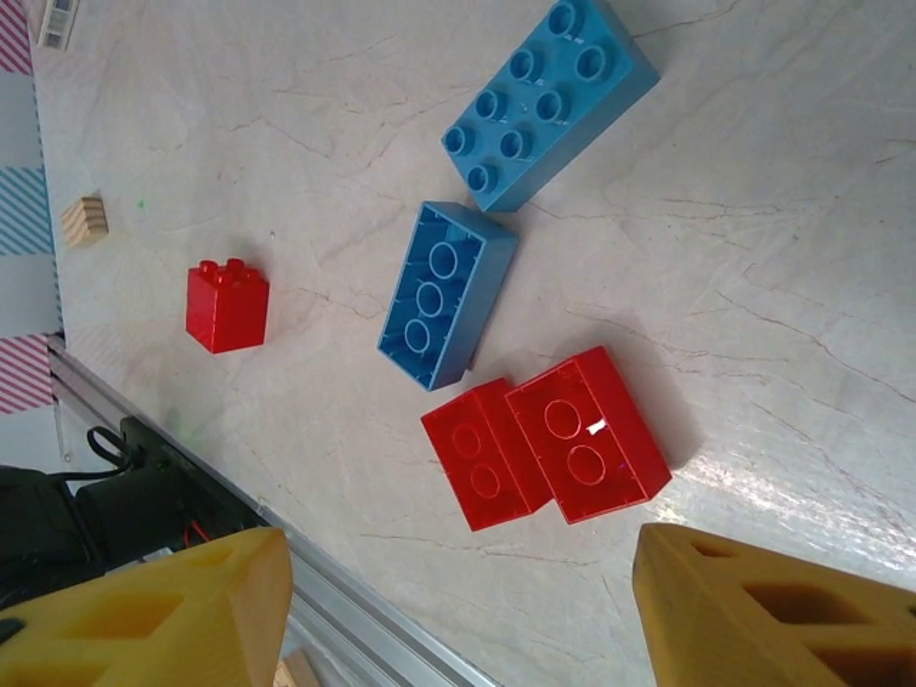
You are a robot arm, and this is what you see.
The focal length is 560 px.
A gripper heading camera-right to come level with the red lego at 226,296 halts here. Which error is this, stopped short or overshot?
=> overshot
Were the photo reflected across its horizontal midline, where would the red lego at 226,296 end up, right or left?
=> left
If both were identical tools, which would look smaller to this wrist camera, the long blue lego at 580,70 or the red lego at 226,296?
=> the red lego
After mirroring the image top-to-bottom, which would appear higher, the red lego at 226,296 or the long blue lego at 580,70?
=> the red lego
